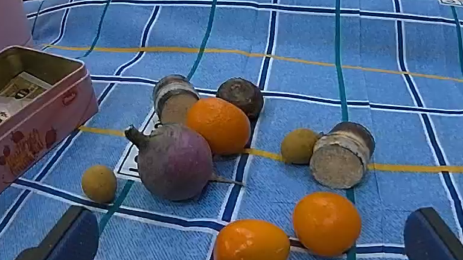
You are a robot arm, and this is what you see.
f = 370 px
Suppose you stand behind the camera facing the same way. Which shoulder, right or left, is the pink tin box seen at (19, 141) closer to?
Left
Nudging the pink tin box seen at (19, 141) so it sits nearer the image's vertical centre line means moving it which way, left or right?
Right
